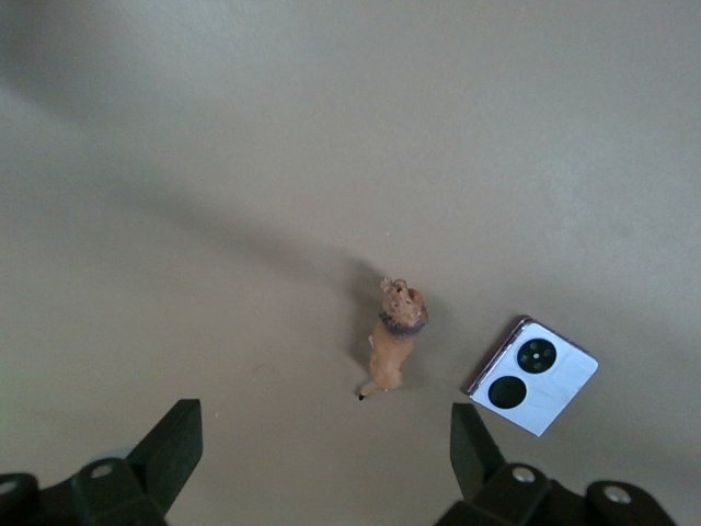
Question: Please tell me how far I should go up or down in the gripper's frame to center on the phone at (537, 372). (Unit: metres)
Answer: Down 0.041 m

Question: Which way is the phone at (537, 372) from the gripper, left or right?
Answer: Right

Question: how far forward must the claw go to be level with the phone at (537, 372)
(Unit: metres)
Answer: 0.184 m

